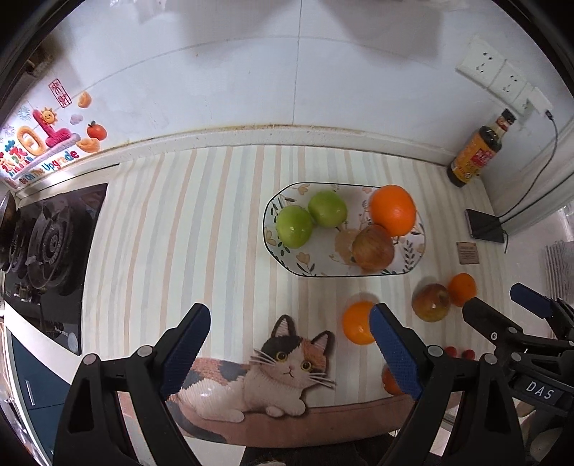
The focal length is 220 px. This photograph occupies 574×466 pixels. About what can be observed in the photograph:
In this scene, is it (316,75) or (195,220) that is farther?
(195,220)

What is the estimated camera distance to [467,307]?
11.2cm

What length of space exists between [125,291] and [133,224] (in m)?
0.13

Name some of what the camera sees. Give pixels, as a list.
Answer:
- black gas hob (50, 258)

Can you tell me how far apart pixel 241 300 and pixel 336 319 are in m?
0.15

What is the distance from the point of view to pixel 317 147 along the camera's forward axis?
16.67 inches

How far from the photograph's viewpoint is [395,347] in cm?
8.1

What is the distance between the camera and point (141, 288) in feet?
1.04

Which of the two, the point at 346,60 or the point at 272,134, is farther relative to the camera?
the point at 272,134

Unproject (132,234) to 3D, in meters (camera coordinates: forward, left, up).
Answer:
(0.349, 0.300, 0.018)

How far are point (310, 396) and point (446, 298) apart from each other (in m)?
0.26

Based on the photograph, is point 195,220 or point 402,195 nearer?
point 402,195

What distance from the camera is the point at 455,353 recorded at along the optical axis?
283mm

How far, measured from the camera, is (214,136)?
1.269 feet

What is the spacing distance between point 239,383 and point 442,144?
24.83 inches

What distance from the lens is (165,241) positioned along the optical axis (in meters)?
0.35

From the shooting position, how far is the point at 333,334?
1.011 ft

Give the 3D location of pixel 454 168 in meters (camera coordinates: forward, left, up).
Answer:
(0.393, -0.396, 0.179)
